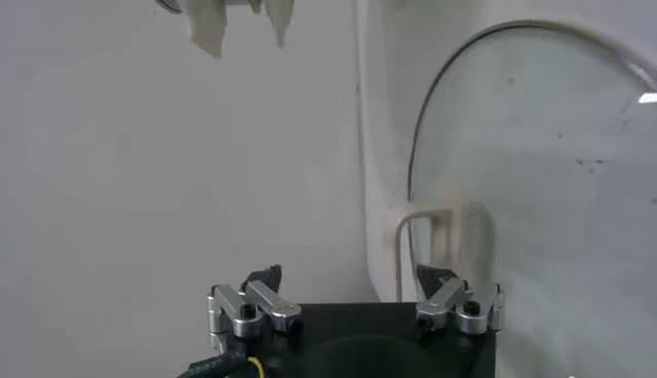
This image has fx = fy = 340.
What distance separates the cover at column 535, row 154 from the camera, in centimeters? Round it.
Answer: ~18 cm.
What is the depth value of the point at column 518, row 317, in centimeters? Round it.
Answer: ~20 cm.
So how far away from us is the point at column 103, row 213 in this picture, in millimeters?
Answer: ~547 mm.
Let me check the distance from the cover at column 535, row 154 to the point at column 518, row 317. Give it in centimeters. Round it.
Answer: ~10 cm.
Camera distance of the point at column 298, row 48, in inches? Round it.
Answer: ~22 in.
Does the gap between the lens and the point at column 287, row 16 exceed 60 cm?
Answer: No.
